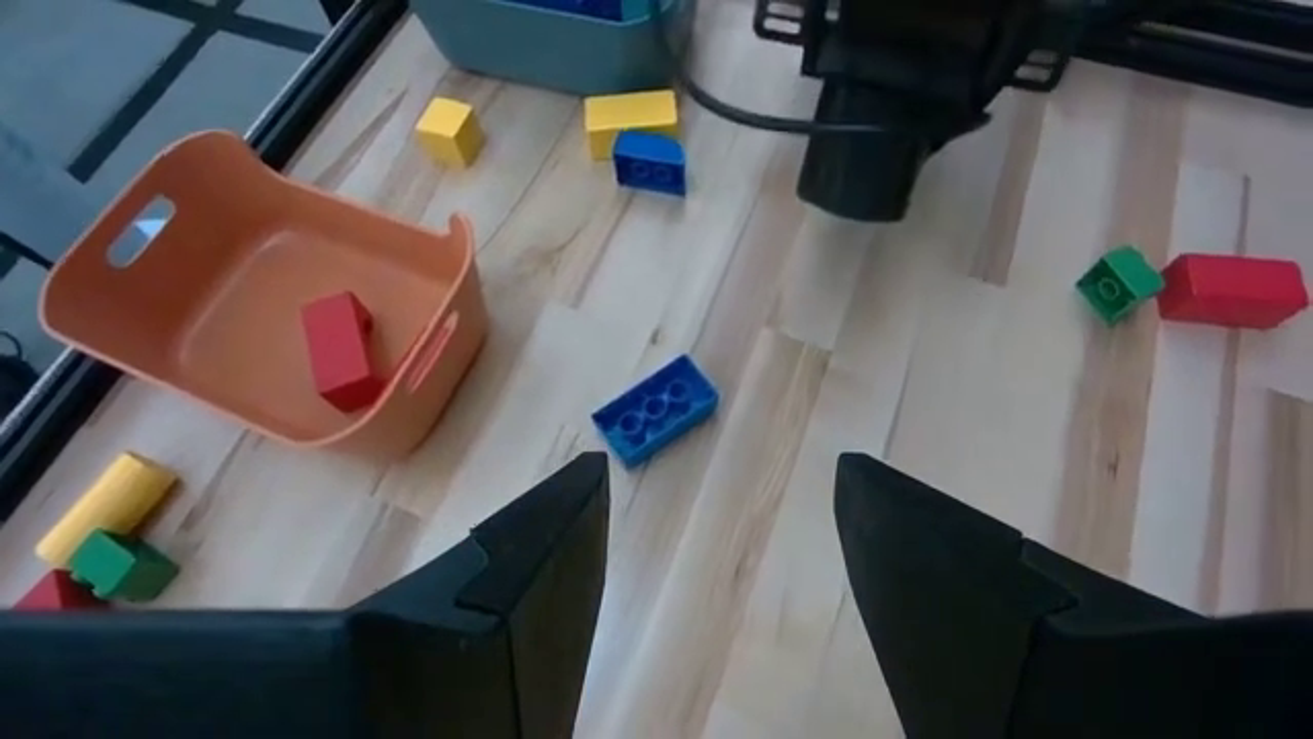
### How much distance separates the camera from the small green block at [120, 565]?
13.0 inches

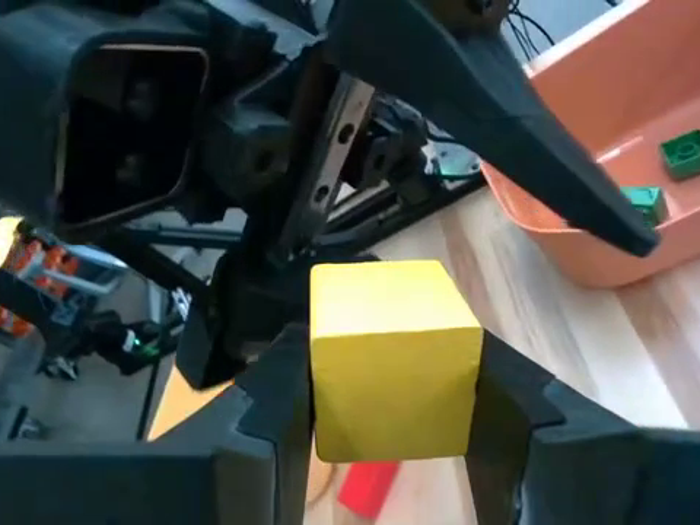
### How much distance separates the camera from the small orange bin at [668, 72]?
16.8 inches

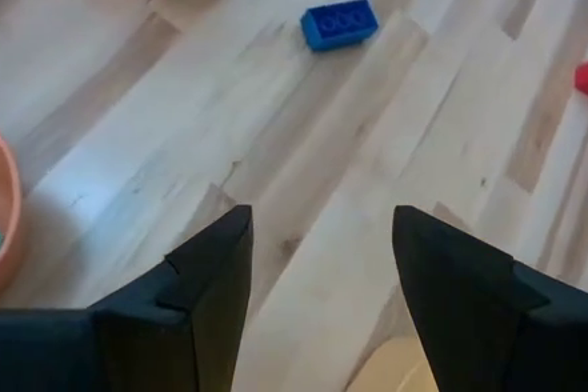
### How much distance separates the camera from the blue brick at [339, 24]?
14.9 inches

